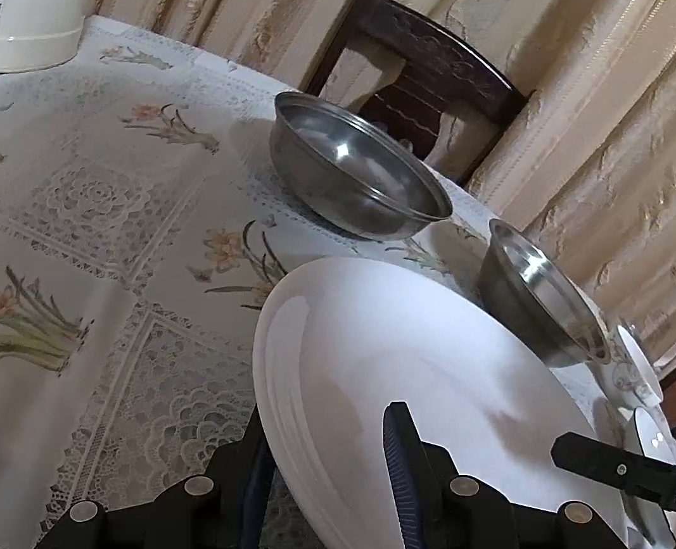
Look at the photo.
Prompt: Quick one: depth of the tablecloth at 31,235 in cm? A rough figure will do. Just the number. (Use 'missing' if it's out of view.)
Response: 13

